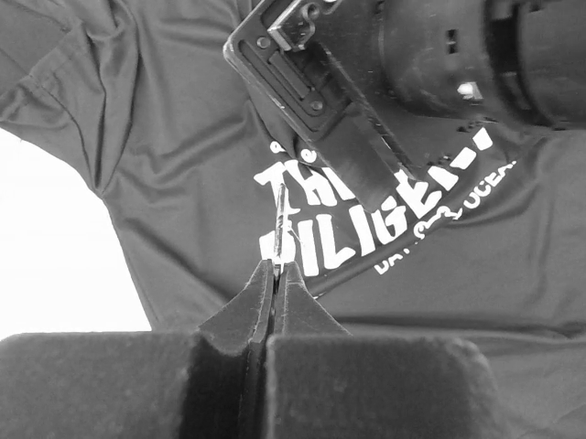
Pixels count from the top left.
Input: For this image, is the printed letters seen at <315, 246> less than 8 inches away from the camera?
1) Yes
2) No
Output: 2
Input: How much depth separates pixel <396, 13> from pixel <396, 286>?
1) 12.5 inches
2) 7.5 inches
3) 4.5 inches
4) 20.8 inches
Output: 2
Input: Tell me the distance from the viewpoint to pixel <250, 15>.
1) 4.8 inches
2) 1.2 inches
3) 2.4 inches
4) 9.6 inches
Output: 1
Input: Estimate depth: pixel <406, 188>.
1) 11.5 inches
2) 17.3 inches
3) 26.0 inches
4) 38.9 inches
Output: 1
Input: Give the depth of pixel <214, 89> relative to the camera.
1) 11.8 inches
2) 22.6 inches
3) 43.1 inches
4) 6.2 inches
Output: 1
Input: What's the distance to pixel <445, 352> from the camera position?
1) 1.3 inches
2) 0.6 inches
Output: 1
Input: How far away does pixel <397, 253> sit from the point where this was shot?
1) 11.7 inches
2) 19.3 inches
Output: 1
